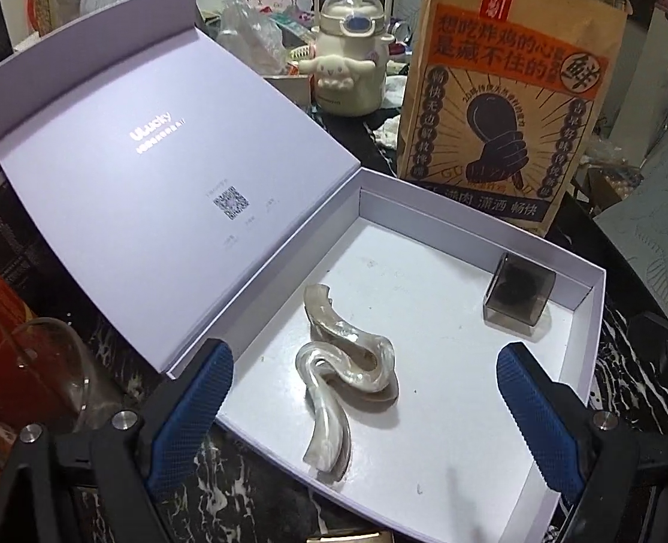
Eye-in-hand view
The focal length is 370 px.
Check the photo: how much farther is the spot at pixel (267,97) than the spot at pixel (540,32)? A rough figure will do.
10 centimeters
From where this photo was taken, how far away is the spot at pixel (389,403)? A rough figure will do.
23 centimeters
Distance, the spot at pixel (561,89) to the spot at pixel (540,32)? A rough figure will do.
5 centimeters
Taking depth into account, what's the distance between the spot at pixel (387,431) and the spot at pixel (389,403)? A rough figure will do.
2 centimeters
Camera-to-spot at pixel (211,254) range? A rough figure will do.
22 centimeters
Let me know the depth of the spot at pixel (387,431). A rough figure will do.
22 centimeters
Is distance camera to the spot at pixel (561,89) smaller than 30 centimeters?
Yes
